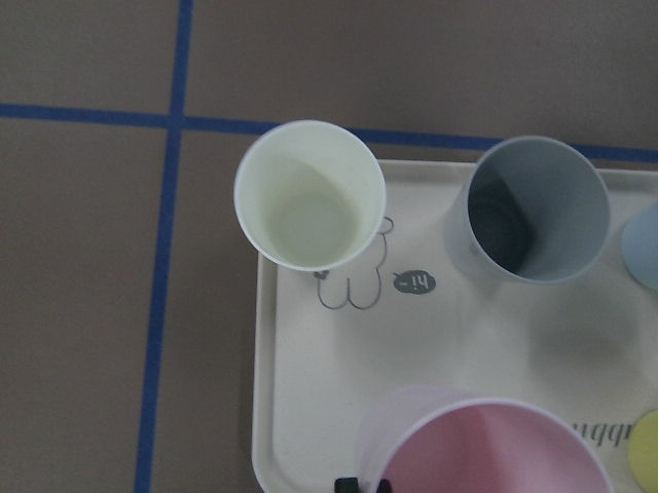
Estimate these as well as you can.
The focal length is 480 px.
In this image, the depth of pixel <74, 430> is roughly 30.0 centimeters.
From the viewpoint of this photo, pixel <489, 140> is 34.1 centimeters away.
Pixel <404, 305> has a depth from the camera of 31.8 centimeters.
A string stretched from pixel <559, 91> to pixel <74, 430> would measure 40.4 centimeters.
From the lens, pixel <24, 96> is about 33.3 centimeters away.
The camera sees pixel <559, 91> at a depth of 34.9 centimeters.
